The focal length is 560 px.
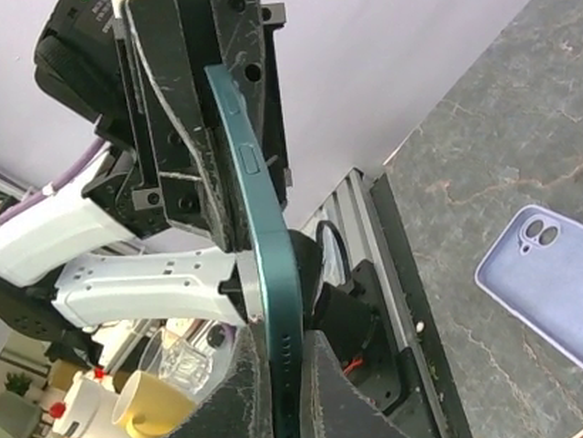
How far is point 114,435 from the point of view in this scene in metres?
0.783

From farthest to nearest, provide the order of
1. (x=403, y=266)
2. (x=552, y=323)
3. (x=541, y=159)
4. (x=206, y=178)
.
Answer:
(x=403, y=266) > (x=541, y=159) > (x=552, y=323) > (x=206, y=178)

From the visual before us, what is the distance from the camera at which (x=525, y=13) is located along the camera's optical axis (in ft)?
2.021

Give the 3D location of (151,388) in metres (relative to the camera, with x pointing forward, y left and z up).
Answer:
(0.764, 0.196, -0.238)

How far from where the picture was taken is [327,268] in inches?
26.80

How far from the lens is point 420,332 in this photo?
18.86 inches

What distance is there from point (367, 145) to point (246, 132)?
0.637 m

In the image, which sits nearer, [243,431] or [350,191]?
[243,431]

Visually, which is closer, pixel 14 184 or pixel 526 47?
pixel 526 47

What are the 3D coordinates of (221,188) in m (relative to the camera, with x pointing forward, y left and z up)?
(0.204, 0.025, 0.011)

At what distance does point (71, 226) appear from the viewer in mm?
445

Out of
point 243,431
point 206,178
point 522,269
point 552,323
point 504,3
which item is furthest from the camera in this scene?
point 504,3

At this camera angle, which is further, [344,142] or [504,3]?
[344,142]

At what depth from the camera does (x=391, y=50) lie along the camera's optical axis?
70.9 centimetres

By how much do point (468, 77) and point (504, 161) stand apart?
0.595ft

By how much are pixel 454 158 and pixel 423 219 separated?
73mm

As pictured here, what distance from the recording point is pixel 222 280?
475 millimetres

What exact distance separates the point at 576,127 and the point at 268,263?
41.9 cm

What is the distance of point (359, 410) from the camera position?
0.088 m

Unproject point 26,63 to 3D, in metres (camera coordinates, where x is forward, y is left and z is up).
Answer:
(0.689, 0.320, 0.187)

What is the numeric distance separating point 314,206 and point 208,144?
24.19 inches

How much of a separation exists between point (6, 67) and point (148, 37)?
547 millimetres

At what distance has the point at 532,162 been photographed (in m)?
0.470
